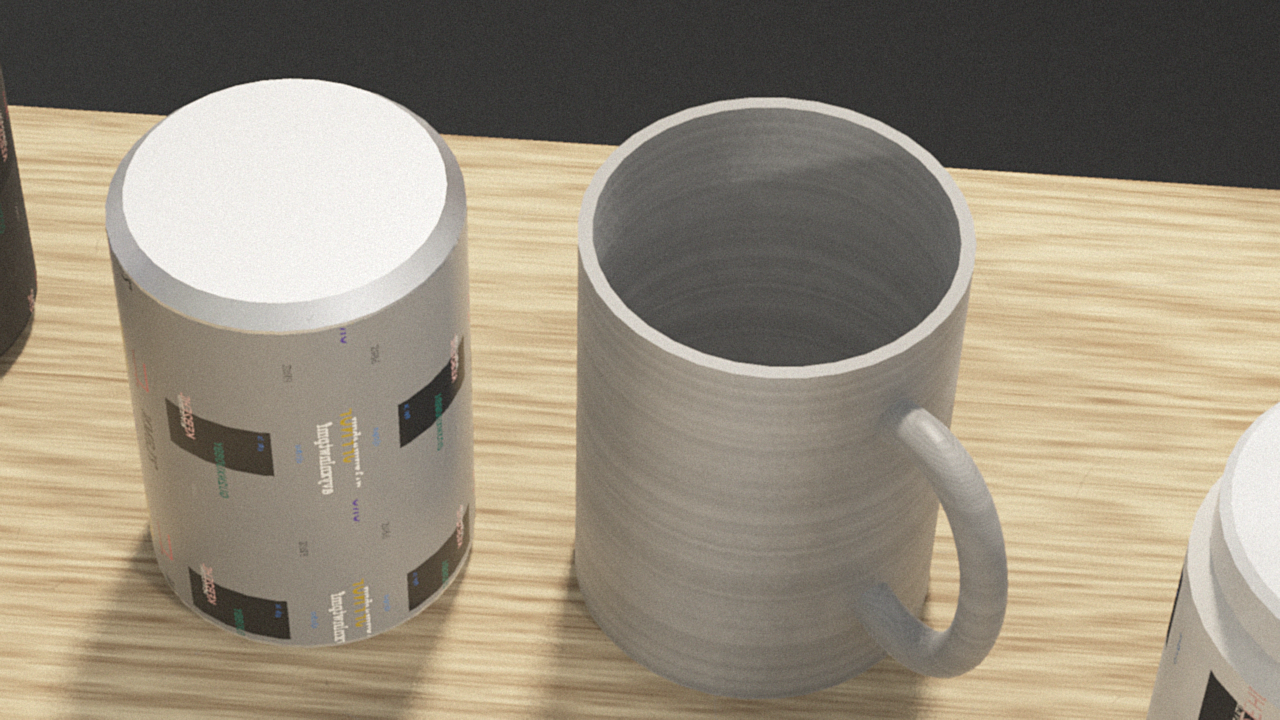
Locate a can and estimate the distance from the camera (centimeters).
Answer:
(298, 357), 60.9 centimeters

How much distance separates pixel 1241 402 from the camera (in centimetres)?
73.9

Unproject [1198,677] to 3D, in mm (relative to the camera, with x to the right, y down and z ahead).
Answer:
(110, 63, 602)

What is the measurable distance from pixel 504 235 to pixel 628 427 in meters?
0.155

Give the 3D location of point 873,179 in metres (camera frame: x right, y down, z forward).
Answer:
(0.050, -0.039, 0.657)

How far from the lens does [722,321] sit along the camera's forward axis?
699mm

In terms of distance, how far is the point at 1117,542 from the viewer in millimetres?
708

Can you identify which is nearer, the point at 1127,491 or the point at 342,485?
the point at 342,485

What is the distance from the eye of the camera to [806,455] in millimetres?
616

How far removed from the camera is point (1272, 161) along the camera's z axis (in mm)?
1706

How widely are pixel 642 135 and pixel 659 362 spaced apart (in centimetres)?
6.2

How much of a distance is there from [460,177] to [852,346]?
0.112 meters

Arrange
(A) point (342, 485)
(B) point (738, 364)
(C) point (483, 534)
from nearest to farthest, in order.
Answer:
(B) point (738, 364)
(A) point (342, 485)
(C) point (483, 534)

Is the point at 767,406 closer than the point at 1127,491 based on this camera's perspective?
Yes

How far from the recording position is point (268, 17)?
1.771 metres

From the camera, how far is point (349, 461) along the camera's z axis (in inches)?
24.99

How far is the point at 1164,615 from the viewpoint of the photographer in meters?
0.694

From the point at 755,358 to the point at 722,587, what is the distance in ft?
0.260
